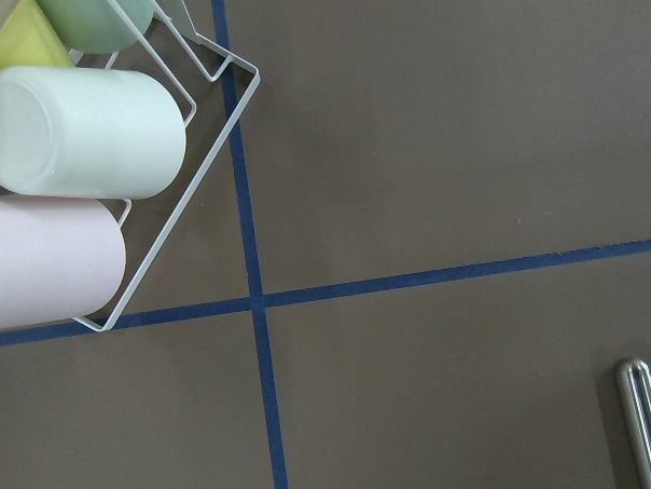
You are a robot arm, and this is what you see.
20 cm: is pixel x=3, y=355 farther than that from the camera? Yes
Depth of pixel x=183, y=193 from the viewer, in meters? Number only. 0.382
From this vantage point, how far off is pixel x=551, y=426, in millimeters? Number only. 373
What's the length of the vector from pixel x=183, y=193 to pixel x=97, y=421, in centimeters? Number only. 17.9
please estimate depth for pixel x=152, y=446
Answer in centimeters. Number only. 36.4
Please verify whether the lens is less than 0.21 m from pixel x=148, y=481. No
